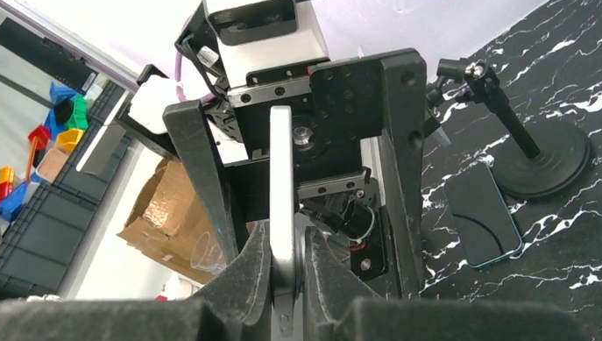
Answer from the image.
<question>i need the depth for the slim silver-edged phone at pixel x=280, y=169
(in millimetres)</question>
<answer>It's roughly 124 mm from the lens.</answer>
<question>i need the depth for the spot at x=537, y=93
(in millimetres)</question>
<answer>Depth: 544 mm.</answer>
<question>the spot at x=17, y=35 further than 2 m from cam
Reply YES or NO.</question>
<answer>NO</answer>
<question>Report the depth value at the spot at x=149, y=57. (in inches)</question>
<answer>Maybe 30.6 in.</answer>
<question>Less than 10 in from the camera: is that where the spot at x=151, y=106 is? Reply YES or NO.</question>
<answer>NO</answer>
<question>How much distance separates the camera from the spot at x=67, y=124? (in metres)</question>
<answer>Approximately 2.674 m.</answer>
